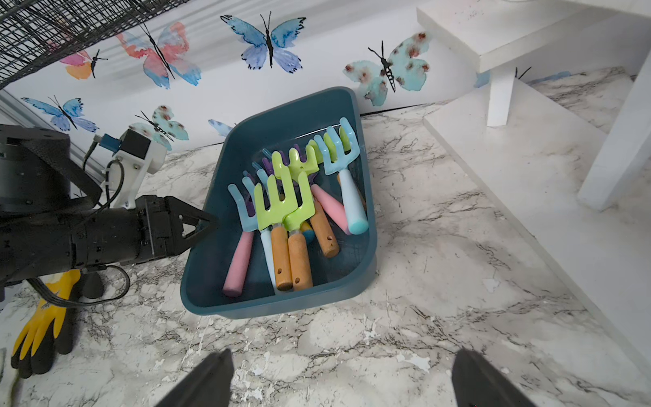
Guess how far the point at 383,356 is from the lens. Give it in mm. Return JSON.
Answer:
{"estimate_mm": 278}
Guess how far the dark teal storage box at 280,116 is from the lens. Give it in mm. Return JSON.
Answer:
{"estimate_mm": 507}
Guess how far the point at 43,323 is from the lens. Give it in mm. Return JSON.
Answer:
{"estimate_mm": 451}
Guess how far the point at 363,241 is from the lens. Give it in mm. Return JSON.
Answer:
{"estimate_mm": 364}
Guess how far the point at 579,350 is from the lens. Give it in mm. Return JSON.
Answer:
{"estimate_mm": 227}
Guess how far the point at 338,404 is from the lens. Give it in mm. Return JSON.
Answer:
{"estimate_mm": 267}
